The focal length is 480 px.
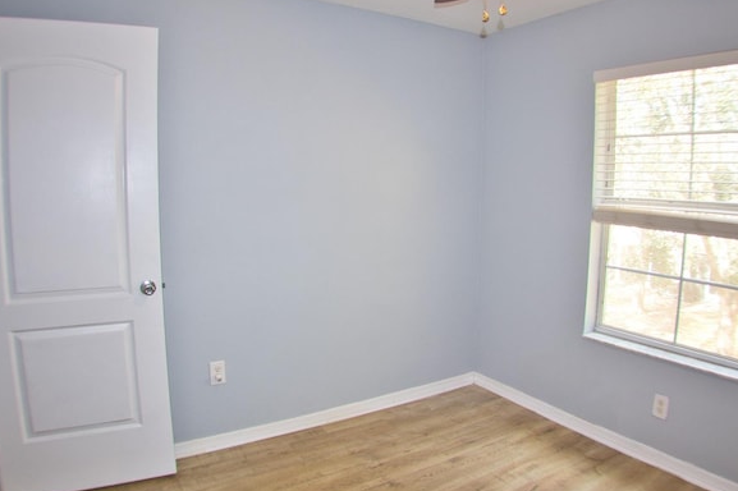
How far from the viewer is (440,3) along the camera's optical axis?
6.17 feet

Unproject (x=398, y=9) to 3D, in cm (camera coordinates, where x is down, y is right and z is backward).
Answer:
(-138, 17, -280)

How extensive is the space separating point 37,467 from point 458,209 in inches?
106

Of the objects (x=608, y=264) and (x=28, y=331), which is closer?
(x=28, y=331)

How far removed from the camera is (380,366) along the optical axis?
3143 millimetres

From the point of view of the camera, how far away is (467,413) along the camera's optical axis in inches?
121

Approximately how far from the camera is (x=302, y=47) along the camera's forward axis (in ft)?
8.75

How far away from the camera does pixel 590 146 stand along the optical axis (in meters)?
2.72

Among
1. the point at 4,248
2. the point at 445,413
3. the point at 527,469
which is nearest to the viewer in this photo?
the point at 4,248

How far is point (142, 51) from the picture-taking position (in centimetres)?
218

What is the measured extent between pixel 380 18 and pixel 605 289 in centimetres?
209

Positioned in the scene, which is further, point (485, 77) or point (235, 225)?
point (485, 77)

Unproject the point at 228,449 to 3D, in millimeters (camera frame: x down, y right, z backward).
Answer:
(1110, -765, -2666)

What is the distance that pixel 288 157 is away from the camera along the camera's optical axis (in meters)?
2.70

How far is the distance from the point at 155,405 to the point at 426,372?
5.69 ft

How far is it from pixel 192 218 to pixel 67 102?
0.74m

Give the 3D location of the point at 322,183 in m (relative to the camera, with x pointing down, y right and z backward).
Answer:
(-0.36, -0.27, -2.81)

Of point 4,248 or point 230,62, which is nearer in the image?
point 4,248

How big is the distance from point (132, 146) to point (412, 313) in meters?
1.94

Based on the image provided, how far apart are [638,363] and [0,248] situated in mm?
3106

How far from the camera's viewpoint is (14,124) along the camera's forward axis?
2059 mm

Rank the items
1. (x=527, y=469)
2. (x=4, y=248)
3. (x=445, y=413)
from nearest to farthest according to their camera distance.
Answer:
(x=4, y=248), (x=527, y=469), (x=445, y=413)

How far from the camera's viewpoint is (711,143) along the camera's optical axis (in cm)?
224
